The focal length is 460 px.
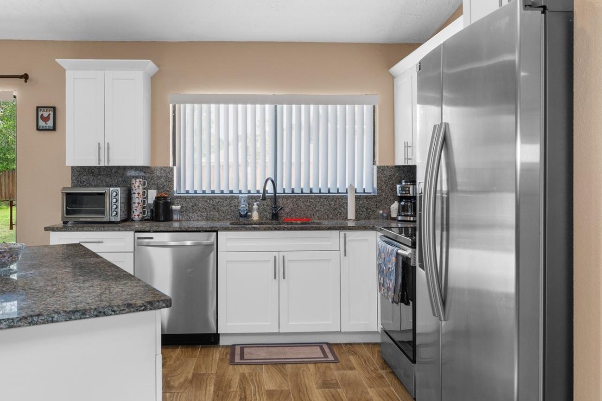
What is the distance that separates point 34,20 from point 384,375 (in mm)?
3798

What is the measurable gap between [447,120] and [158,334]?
1182 millimetres

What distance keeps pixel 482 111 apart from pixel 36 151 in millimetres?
3932

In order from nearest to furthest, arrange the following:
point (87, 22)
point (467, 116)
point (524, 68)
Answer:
point (524, 68) → point (467, 116) → point (87, 22)

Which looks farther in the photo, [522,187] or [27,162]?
[27,162]

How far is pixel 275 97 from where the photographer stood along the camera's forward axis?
4.20m

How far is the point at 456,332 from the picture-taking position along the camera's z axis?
157 centimetres

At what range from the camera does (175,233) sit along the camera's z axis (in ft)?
11.6

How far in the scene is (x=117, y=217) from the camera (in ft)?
12.2

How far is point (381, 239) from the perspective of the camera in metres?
3.31

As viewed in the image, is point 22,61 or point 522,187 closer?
point 522,187

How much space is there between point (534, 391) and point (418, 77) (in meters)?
1.20

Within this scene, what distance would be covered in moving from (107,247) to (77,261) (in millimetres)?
1646

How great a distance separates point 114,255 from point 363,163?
233 cm

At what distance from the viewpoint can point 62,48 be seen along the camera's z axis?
4034mm

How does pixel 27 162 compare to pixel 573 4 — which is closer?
pixel 573 4

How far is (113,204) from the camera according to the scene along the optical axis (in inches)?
145

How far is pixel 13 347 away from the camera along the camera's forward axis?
1.20 meters

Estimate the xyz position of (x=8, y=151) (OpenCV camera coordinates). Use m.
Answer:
(-2.94, -0.49, 4.47)

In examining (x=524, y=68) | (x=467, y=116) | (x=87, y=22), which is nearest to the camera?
(x=524, y=68)

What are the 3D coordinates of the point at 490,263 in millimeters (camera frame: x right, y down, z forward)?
(542, 179, 1356)

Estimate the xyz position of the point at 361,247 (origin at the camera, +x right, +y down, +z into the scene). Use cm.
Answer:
(47, 37, 370)

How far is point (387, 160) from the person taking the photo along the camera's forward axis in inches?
171
